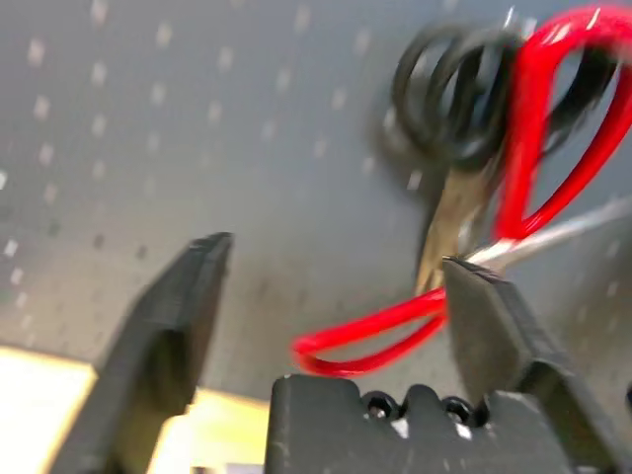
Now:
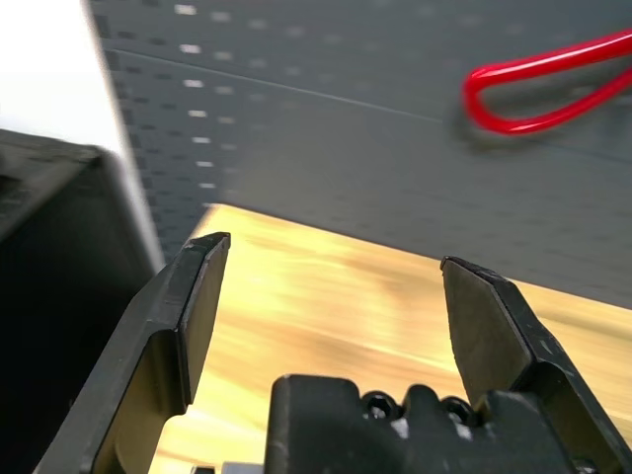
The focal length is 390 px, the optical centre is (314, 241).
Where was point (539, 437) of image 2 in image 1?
on the gripper
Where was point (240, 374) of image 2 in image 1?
out of view
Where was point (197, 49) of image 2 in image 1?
out of view
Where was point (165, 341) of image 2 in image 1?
on the gripper
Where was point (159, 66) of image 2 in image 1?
out of view
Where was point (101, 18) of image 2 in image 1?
out of view
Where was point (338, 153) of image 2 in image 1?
hidden
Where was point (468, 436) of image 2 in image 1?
on the gripper
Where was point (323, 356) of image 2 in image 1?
out of view
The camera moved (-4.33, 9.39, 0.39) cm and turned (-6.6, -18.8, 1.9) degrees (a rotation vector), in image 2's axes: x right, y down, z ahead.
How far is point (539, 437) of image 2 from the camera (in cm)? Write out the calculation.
In image 1: it moves with the camera, so can't triangulate
Depth ≈ 6.2 cm
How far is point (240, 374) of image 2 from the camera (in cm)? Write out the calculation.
In image 1: out of view, so can't triangulate
Depth ≈ 25.2 cm
